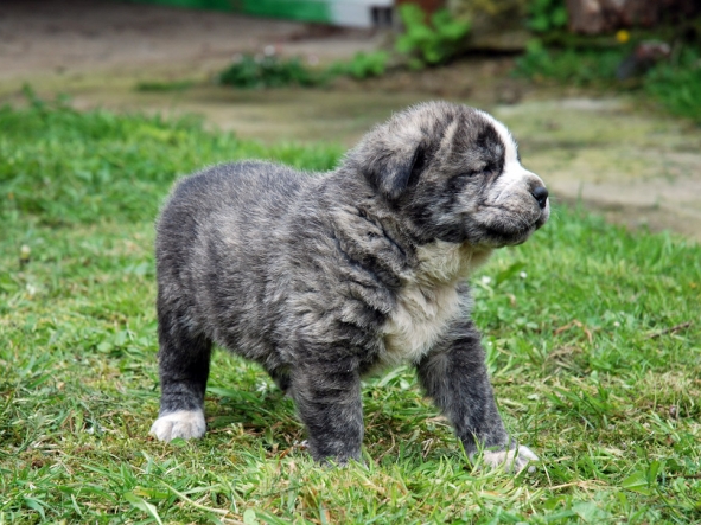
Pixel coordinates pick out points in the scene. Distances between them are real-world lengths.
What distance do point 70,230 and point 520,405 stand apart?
370 cm

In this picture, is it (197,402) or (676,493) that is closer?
(676,493)

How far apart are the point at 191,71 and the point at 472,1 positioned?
3518 mm

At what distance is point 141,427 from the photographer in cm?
422

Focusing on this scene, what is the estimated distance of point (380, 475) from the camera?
3.40 metres

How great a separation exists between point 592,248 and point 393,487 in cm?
304

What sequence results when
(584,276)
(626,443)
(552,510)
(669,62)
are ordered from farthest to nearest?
(669,62) → (584,276) → (626,443) → (552,510)

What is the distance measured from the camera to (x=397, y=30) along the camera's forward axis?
42.1ft

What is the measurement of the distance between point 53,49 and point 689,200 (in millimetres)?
9306

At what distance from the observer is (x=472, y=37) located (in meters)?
11.6

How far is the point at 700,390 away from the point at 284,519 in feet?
6.71

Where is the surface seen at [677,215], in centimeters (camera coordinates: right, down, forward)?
(218, -32, 663)

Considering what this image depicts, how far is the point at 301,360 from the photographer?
3.65 meters

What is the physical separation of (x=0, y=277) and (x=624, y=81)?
22.3 feet

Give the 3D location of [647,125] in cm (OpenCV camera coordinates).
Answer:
(265, -123, 892)

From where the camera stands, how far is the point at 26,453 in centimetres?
385

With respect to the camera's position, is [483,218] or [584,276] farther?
[584,276]

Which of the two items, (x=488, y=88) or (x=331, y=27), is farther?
(x=331, y=27)

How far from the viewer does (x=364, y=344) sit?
3.65 meters

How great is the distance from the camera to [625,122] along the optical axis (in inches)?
357

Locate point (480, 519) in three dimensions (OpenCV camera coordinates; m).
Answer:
(0.41, 0.81, 3.16)

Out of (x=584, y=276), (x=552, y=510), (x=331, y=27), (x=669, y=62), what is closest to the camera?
(x=552, y=510)

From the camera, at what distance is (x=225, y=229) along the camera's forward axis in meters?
4.15
